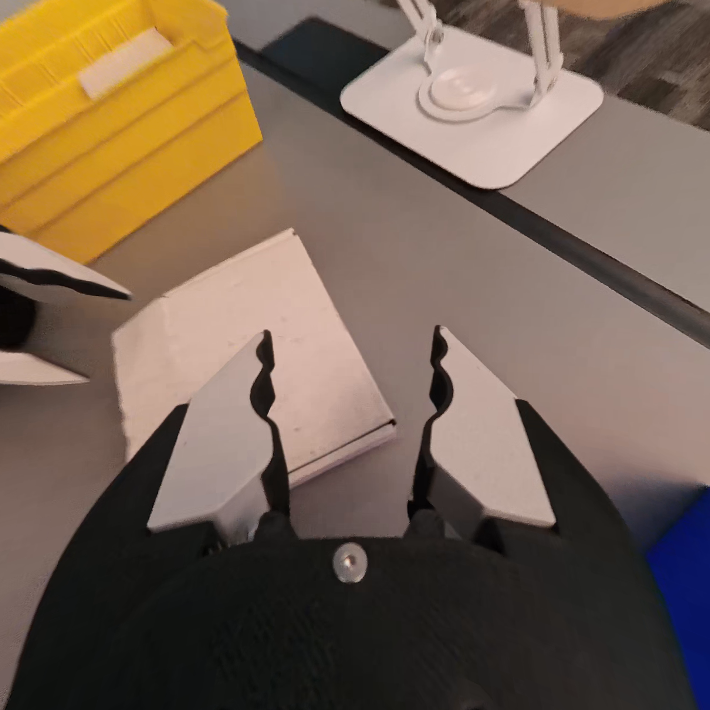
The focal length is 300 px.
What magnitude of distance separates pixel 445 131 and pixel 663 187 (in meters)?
0.189

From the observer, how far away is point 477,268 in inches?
9.54

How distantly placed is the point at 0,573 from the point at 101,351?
170 mm

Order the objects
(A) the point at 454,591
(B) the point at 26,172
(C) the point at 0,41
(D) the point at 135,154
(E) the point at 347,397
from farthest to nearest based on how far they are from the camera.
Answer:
1. (C) the point at 0,41
2. (D) the point at 135,154
3. (B) the point at 26,172
4. (E) the point at 347,397
5. (A) the point at 454,591

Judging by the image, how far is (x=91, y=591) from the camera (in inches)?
1.98

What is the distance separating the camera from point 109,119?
235 mm

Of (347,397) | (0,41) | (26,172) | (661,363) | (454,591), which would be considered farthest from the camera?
(0,41)

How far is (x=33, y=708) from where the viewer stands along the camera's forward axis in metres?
0.039

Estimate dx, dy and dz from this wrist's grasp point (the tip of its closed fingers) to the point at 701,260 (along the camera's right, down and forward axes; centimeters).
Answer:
(25.5, -5.6, 6.5)

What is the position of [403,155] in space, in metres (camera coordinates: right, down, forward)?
(0.049, -0.199, 0.297)

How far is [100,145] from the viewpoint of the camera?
0.800 feet

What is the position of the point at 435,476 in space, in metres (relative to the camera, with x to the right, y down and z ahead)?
(0.019, 0.028, 0.070)

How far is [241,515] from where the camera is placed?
2.60 inches

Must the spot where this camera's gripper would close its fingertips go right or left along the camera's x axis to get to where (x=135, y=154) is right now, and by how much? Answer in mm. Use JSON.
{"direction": "left", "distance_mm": 192}

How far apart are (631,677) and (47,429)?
360mm

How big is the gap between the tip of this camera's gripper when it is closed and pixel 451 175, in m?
0.220

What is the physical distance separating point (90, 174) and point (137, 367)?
0.618 feet

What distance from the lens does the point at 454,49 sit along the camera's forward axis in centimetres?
33.0

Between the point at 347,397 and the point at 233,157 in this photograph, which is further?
the point at 233,157

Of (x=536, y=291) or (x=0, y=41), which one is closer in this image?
(x=536, y=291)

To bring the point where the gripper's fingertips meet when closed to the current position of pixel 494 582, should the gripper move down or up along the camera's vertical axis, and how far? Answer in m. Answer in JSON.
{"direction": "down", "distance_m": 0.050}

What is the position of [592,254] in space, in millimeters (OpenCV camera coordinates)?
(185, -78, 232)

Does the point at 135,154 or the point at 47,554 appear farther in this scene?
the point at 135,154

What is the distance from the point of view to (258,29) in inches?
16.30

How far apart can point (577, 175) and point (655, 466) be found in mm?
236

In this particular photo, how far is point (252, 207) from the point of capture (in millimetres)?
301

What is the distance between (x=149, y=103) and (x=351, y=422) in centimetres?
30.5
